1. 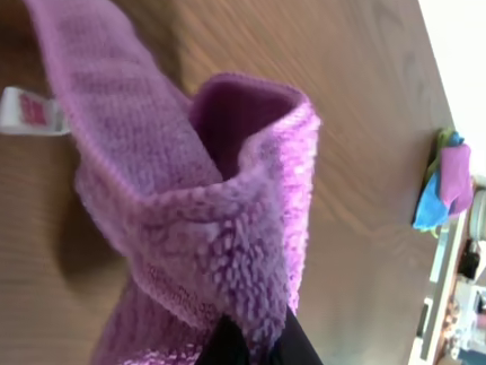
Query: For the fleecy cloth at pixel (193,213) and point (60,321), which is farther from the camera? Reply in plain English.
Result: It's point (60,321).
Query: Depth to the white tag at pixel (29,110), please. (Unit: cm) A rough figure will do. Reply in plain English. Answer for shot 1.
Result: The white tag at pixel (29,110) sits about 16 centimetres away.
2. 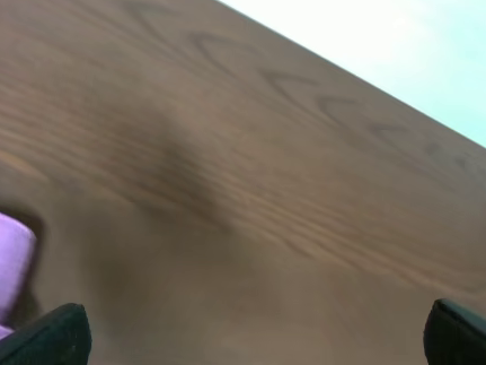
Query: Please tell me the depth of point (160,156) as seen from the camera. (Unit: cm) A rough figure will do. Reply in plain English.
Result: I'd say 38 centimetres.
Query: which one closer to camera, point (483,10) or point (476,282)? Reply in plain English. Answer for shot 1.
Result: Point (483,10) is in front.
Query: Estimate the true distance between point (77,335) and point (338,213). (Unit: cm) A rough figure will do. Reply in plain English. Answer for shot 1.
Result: Approximately 31 centimetres.
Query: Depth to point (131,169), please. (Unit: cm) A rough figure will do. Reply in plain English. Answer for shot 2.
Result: Roughly 35 centimetres from the viewpoint.
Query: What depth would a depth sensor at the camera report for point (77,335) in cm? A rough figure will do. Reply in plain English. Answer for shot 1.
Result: Looks like 19 centimetres.
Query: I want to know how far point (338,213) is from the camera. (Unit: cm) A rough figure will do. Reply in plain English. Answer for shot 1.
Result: 42 centimetres.
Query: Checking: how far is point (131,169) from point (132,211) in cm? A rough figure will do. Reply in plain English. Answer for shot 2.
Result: Close to 4 centimetres.
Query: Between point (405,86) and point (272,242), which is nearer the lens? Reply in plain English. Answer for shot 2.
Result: Point (272,242).
